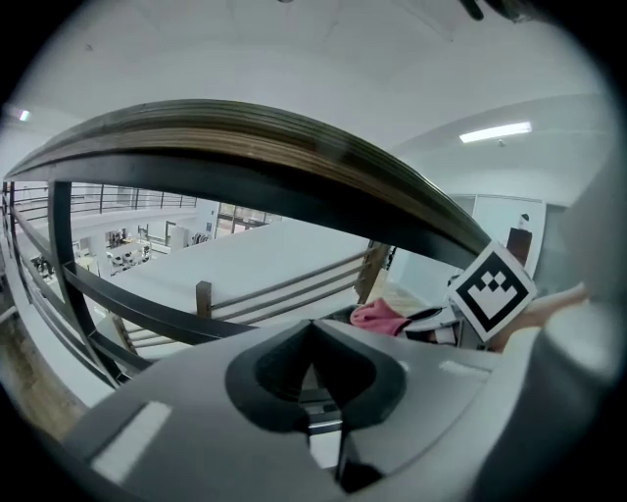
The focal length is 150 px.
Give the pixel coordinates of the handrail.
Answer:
[246, 148]

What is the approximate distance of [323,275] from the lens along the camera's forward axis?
64.14 inches

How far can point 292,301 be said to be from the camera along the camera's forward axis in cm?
163.0

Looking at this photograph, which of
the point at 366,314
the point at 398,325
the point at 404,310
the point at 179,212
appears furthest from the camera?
the point at 179,212

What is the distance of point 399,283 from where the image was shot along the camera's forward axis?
120.11 inches

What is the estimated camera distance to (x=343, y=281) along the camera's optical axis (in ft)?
5.55

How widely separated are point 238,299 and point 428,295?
10.333 ft

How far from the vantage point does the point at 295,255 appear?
5.082 ft

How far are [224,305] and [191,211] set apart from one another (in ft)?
20.46

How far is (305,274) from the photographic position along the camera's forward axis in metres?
1.60

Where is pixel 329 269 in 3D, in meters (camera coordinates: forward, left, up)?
(1.617, -0.201, -0.216)

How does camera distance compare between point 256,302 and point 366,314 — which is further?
point 256,302

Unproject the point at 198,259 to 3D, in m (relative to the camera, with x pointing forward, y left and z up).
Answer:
(1.378, 1.223, -0.105)

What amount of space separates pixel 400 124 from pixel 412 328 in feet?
7.01

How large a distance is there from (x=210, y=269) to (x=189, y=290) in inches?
16.64

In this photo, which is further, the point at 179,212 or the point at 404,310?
the point at 179,212

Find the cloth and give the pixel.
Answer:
[377,317]

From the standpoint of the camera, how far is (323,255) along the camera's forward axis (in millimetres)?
1599

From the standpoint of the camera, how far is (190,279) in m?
1.40
